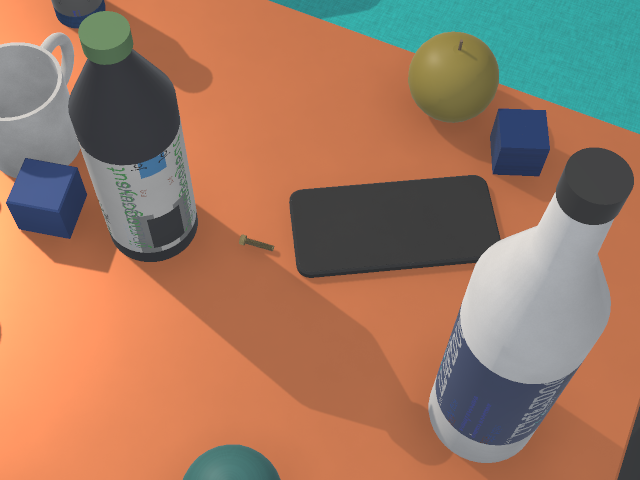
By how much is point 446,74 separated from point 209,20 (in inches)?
9.25

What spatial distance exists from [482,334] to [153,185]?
0.255 m

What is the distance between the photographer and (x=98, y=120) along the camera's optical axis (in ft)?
1.916

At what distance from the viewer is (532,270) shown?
0.466 metres

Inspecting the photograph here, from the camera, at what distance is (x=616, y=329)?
706 mm

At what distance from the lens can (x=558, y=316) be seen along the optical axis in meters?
0.474

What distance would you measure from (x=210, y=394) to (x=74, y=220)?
179 mm

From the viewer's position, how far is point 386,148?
0.783 m

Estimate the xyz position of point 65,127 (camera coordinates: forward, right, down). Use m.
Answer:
(0.738, -0.199, -0.088)

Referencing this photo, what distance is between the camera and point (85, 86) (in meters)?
0.578

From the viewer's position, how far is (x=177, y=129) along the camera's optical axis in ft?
2.044

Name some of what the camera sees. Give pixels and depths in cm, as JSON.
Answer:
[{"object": "cube", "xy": [519, 142], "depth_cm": 74.2}, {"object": "mug", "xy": [29, 91], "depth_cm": 77.7}]

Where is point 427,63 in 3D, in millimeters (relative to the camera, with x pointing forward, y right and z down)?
(752, 86, -141)

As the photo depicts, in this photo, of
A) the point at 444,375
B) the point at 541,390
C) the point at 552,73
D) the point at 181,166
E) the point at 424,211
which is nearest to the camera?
the point at 541,390

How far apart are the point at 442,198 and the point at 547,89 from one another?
3.306 ft

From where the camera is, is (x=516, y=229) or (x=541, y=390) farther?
(x=516, y=229)

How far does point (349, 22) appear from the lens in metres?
1.749

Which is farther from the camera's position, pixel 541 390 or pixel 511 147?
pixel 511 147
